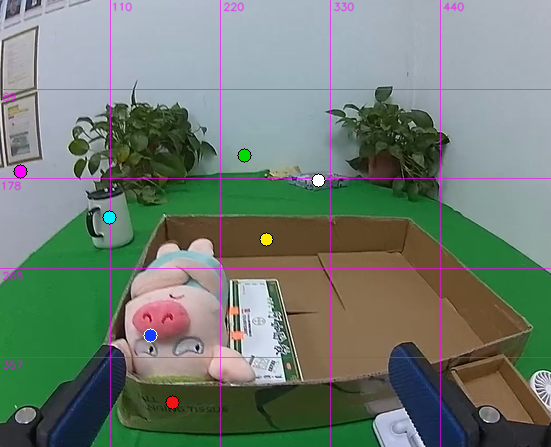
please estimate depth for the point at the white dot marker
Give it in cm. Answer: 107.1 cm
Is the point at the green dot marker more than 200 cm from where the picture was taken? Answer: no
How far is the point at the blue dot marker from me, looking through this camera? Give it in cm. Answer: 24.4 cm
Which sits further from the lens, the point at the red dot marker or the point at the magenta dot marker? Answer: the point at the magenta dot marker
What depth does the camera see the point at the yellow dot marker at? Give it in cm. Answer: 57.2 cm
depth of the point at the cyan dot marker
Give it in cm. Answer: 59.8 cm
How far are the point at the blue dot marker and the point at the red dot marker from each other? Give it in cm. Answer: 6.1 cm
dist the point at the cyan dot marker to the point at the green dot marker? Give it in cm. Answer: 75.8 cm
